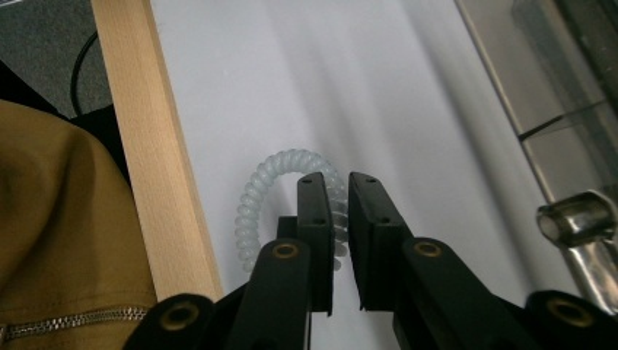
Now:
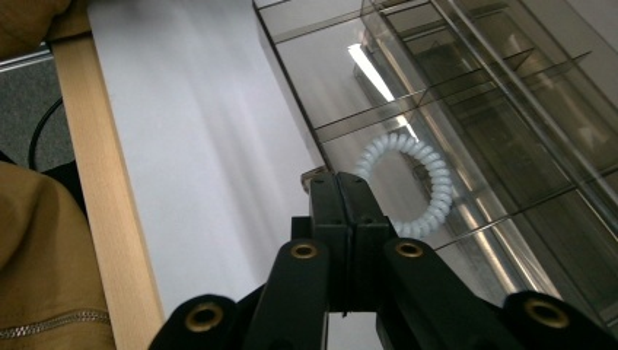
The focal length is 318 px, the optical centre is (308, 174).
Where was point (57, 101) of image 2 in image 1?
[95, 31]
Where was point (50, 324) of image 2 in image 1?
[91, 318]
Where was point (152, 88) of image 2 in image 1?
[215, 16]
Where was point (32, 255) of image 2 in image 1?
[67, 231]
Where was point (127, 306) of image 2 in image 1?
hidden
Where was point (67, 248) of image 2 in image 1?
[108, 224]
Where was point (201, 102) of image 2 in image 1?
[283, 41]
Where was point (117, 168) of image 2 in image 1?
[167, 127]
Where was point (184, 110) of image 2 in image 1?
[259, 51]
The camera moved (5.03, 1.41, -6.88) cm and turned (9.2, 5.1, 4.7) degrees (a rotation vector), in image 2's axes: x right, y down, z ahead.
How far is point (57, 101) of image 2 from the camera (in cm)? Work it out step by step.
Same point in image 1: (95, 31)
Lens distortion: small
Corrected for the turn = (95, 31) rotated by (-9.2, -5.1, -4.7) degrees = (55, 100)
Parallax in x = 55 - 57 = -2 px, too small to triangulate
Estimated depth ≈ 102.4 cm
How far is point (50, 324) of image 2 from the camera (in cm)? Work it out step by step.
Same point in image 1: (91, 318)
Lens distortion: small
Corrected for the turn = (91, 318) rotated by (-9.2, -5.1, -4.7) degrees = (38, 421)
Parallax in y = 421 - 324 = 97 px
Pixels from centre = 421 - 174 = 247 px
Depth = (focal length * move down - pixels from centre * move ahead) / parallax = (318 * 1.41 - 247 * (-6.88)) / 97 = (448.38 - (-1699.36)) / 97 = 2147.74 / 97 = 22.1 cm
